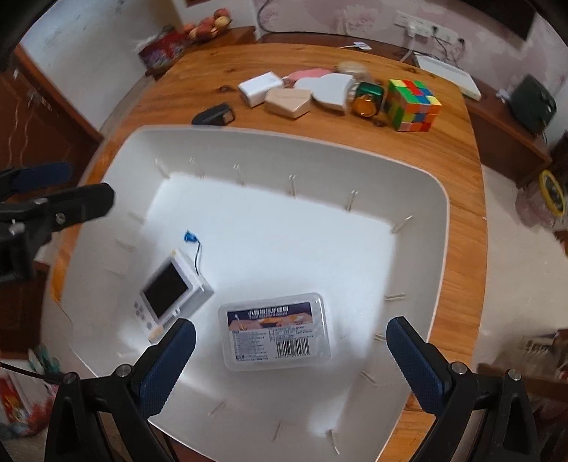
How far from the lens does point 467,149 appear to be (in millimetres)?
237

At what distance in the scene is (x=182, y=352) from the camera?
0.082 metres

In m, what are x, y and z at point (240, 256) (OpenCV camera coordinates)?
(-0.042, 0.024, 0.219)

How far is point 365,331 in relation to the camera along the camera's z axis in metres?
0.180

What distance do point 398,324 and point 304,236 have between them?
0.454ft

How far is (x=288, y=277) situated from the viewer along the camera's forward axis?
8.11 inches

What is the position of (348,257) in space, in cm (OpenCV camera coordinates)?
(5.9, 2.4, 20.5)

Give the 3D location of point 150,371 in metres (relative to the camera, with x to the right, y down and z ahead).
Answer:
(-0.047, 0.047, 0.059)

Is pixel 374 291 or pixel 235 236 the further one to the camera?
pixel 235 236

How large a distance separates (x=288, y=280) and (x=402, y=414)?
178mm

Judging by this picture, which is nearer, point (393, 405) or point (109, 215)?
point (393, 405)

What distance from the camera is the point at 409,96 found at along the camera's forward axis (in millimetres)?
211

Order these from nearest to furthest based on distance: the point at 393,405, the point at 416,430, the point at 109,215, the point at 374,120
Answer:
the point at 393,405 → the point at 416,430 → the point at 109,215 → the point at 374,120

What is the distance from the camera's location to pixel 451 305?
176 mm

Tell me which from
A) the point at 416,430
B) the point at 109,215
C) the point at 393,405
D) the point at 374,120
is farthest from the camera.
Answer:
the point at 374,120

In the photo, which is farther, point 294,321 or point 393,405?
point 294,321

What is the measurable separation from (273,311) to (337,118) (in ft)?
0.805

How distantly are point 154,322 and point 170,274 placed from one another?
51 millimetres

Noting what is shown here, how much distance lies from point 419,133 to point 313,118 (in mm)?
144

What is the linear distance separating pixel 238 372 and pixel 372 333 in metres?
0.128

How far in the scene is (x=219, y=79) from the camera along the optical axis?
13.45 inches

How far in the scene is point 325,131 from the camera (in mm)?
263

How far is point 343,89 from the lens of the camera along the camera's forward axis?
0.248 meters
